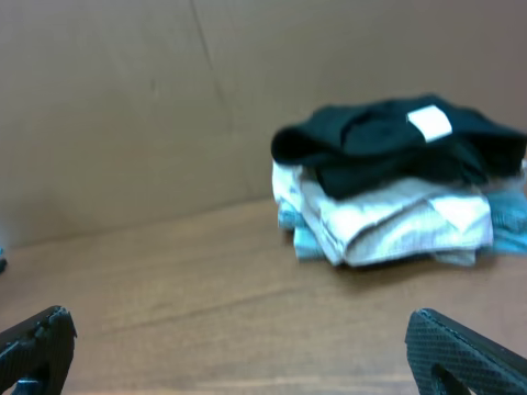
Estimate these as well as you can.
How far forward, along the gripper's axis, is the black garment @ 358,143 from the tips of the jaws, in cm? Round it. 27 centimeters
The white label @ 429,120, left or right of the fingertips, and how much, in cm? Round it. 18 centimeters right
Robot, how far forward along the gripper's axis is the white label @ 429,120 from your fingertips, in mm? 270 millimeters
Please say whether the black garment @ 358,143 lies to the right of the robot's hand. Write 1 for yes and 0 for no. 1
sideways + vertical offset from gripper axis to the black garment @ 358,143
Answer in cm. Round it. 12 centimeters right, 3 centimeters down
